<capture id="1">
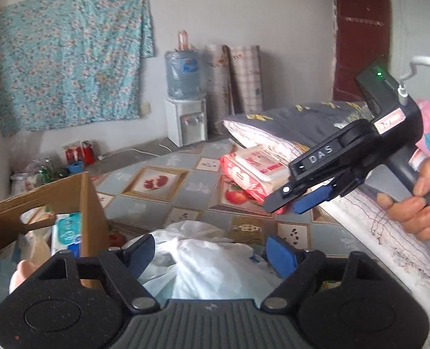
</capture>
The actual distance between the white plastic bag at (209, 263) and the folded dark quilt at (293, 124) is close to 23.1in.
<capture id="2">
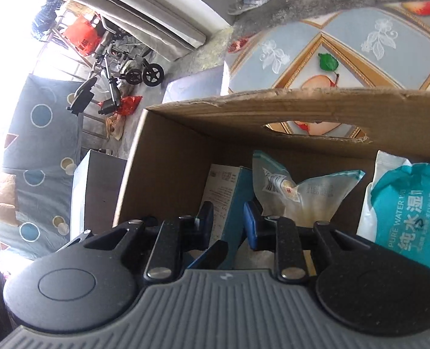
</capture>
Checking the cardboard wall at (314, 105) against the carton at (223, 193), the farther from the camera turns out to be the carton.
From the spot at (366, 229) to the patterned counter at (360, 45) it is 8.2in.
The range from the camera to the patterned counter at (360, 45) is 7.5in.
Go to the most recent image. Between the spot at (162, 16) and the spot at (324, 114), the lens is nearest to the spot at (324, 114).
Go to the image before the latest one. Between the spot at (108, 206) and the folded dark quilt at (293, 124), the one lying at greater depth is the folded dark quilt at (293, 124).
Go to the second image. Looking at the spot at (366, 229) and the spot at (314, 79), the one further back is the spot at (314, 79).
